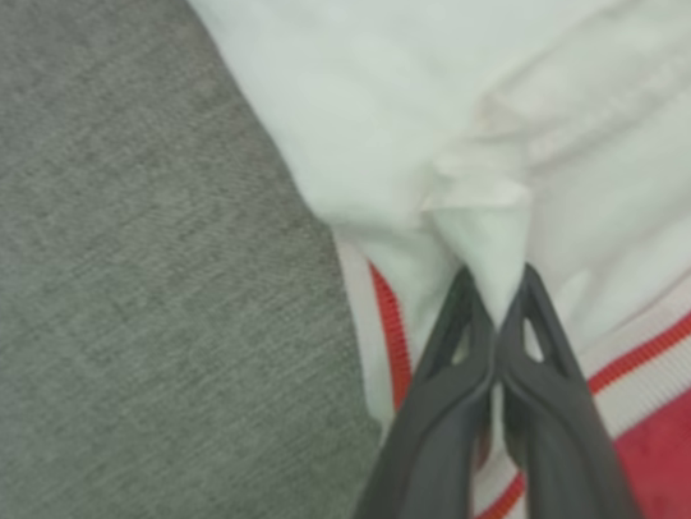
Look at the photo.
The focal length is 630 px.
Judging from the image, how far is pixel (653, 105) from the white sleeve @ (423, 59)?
About 1.6 inches
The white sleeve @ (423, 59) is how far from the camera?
About 4.1 inches
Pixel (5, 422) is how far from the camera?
About 4.8 inches
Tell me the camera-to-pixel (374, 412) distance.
About 4.5 inches
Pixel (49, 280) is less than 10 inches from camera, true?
Yes
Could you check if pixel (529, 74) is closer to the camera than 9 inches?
Yes
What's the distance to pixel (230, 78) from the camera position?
About 4.4 inches
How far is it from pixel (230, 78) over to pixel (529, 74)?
About 2.0 inches
